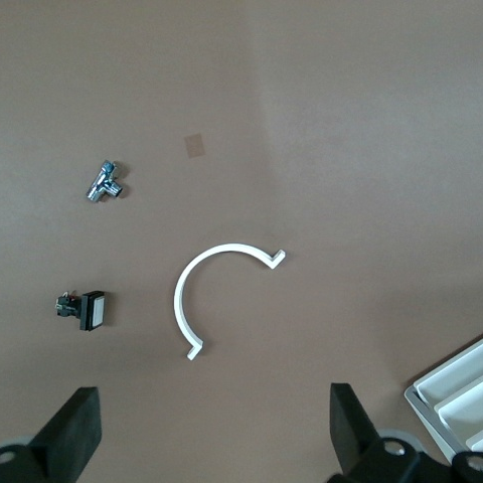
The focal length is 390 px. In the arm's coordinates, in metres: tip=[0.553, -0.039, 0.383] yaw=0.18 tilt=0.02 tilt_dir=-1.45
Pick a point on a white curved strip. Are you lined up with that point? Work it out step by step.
White curved strip: pixel (232, 247)
Going straight down, the gripper lands at: (235, 261)
Gap right in the picture ≈ -0.002 m
Gap up in the picture ≈ 0.021 m
Picture right, in the arm's axes = (cos(yaw), sin(yaw)) = (cos(0.18), sin(0.18)) = (0.984, 0.179)
Picture up, in the arm's axes = (-sin(yaw), cos(yaw)) = (-0.179, 0.984)
Move = gap right * picture right + gap up * picture up = -0.002 * (0.984, 0.179) + 0.021 * (-0.179, 0.984) = (-0.006, 0.020) m
Goal = tip + move = (0.553, -0.039) + (-0.006, 0.020) = (0.547, -0.019) m
Distance to move = sqrt((-0.006)^2 + 0.020^2) = 0.021 m
Lined up (within 0.02 m)? 0.021 >= 0.02, so no
